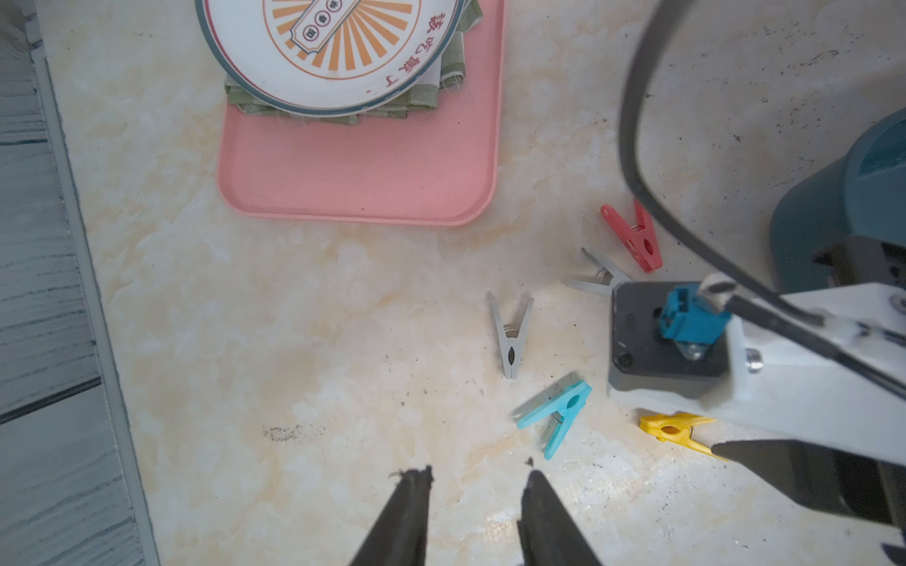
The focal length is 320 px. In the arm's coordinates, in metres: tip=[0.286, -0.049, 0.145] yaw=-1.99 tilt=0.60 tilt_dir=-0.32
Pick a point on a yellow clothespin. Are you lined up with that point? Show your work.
Yellow clothespin: pixel (665, 427)
Going straight down, the gripper lands at: (476, 397)
Error right in the picture ≈ 0.128 m
Error up in the picture ≈ -0.016 m
Picture right, in the arm's axes = (cos(yaw), sin(yaw)) = (cos(-1.99), sin(-1.99)) = (-0.407, -0.913)
Picture up, in the arm's axes = (-sin(yaw), cos(yaw)) = (0.913, -0.407)
Move = error right * picture right + error up * picture up = 0.128 * (-0.407, -0.913) + (-0.016) * (0.913, -0.407) = (-0.067, -0.110) m
New position = tip + move = (0.286, -0.049) + (-0.067, -0.110) = (0.219, -0.159) m
Length of the move = sqrt((-0.067)^2 + (-0.110)^2) = 0.129 m
Lined up (within 0.02 m)? 0.129 >= 0.02, so no
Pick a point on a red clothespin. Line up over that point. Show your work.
Red clothespin: pixel (637, 237)
Going straight down, the gripper lands at: (476, 397)
Error right in the picture ≈ 0.114 m
Error up in the picture ≈ 0.105 m
Picture right, in the arm's axes = (cos(yaw), sin(yaw)) = (cos(-1.99), sin(-1.99)) = (-0.407, -0.913)
Picture up, in the arm's axes = (-sin(yaw), cos(yaw)) = (0.913, -0.407)
Move = error right * picture right + error up * picture up = 0.114 * (-0.407, -0.913) + 0.105 * (0.913, -0.407) = (0.049, -0.147) m
New position = tip + move = (0.286, -0.049) + (0.049, -0.147) = (0.335, -0.196) m
Length of the move = sqrt(0.049^2 + (-0.147)^2) = 0.155 m
Lined up before moving (within 0.02 m)? 0.155 >= 0.02, so no
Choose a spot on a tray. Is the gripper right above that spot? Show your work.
Tray: pixel (413, 170)
Going straight down, the gripper lands at: (476, 397)
Error right in the picture ≈ -0.046 m
Error up in the picture ≈ 0.161 m
Picture right, in the arm's axes = (cos(yaw), sin(yaw)) = (cos(-1.99), sin(-1.99)) = (-0.407, -0.913)
Picture up, in the arm's axes = (-sin(yaw), cos(yaw)) = (0.913, -0.407)
Move = error right * picture right + error up * picture up = -0.046 * (-0.407, -0.913) + 0.161 * (0.913, -0.407) = (0.166, -0.024) m
New position = tip + move = (0.286, -0.049) + (0.166, -0.024) = (0.452, -0.073) m
Length of the move = sqrt(0.166^2 + (-0.024)^2) = 0.168 m
Lined up (within 0.02 m)? 0.168 >= 0.02, so no
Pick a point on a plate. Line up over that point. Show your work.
Plate: pixel (325, 57)
Going straight down, the gripper lands at: (476, 397)
Error right in the picture ≈ -0.112 m
Error up in the picture ≈ 0.240 m
Picture right, in the arm's axes = (cos(yaw), sin(yaw)) = (cos(-1.99), sin(-1.99)) = (-0.407, -0.913)
Picture up, in the arm's axes = (-sin(yaw), cos(yaw)) = (0.913, -0.407)
Move = error right * picture right + error up * picture up = -0.112 * (-0.407, -0.913) + 0.240 * (0.913, -0.407) = (0.265, 0.005) m
New position = tip + move = (0.286, -0.049) + (0.265, 0.005) = (0.551, -0.044) m
Length of the move = sqrt(0.265^2 + 0.005^2) = 0.265 m
Lined up before moving (within 0.02 m)? 0.265 >= 0.02, so no
